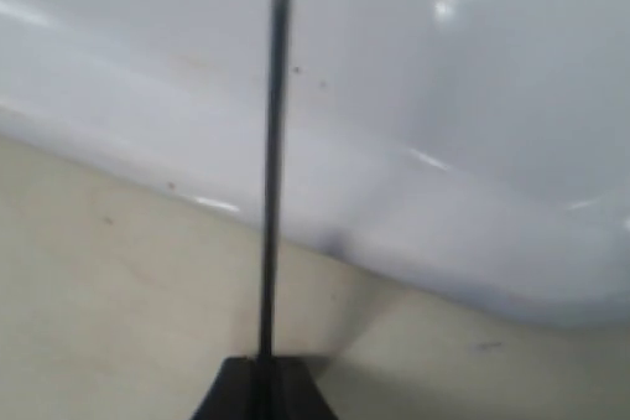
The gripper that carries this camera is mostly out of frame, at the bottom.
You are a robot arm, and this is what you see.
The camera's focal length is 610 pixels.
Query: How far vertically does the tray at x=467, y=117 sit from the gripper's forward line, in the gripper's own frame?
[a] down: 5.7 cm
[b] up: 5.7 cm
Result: b
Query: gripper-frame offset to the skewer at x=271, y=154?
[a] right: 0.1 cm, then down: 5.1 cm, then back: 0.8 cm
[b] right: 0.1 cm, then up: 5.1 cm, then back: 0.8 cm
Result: b
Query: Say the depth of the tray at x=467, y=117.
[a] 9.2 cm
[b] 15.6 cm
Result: a
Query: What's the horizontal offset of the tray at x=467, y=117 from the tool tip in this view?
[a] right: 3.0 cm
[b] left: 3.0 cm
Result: a
